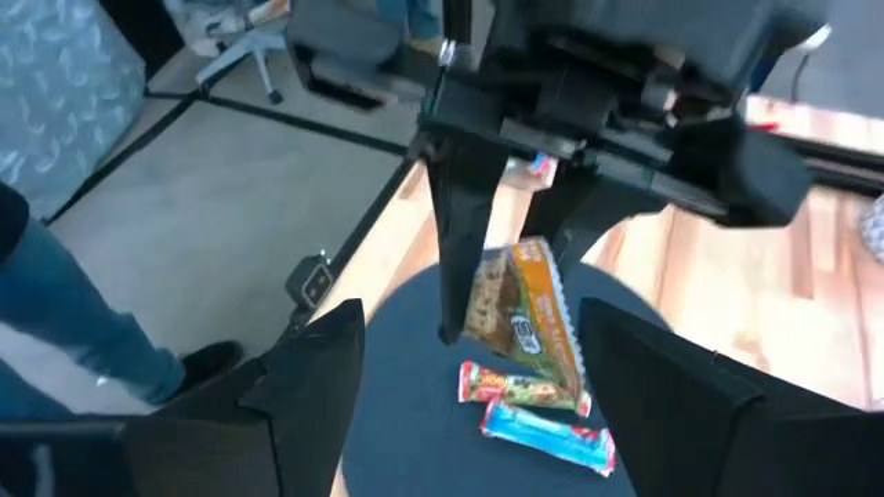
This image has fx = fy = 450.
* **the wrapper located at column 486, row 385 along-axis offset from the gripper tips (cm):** 28.7
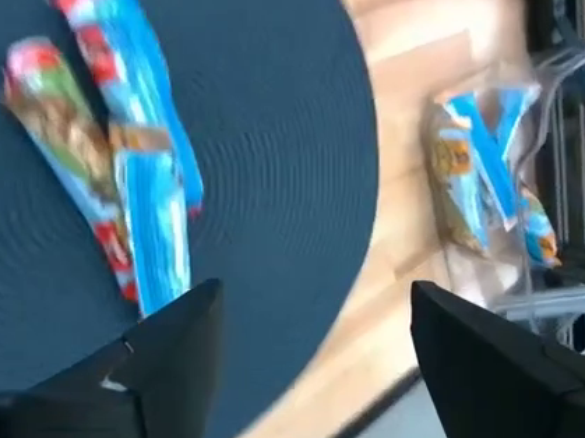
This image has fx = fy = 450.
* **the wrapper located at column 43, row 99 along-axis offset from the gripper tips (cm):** 11.1
